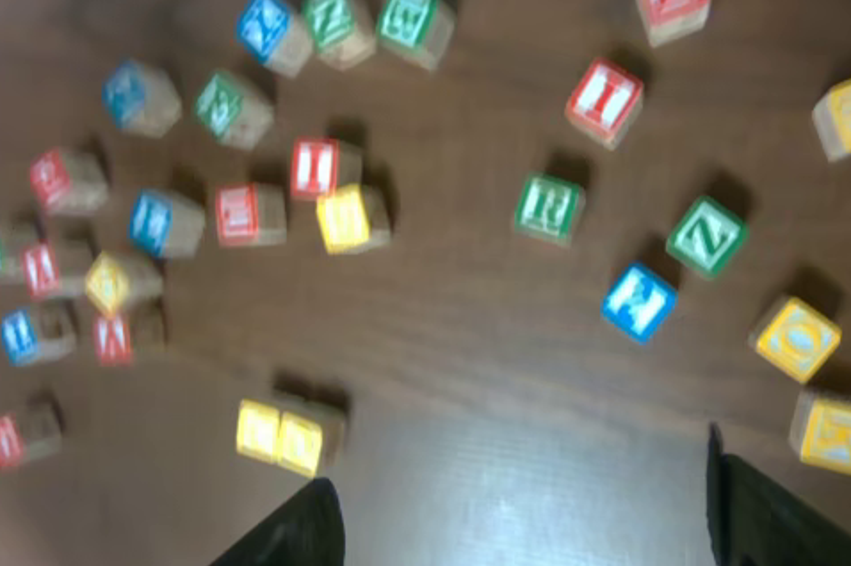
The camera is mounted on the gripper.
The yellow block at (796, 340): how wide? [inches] 1.2 in
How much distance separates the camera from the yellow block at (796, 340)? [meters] 0.283 m
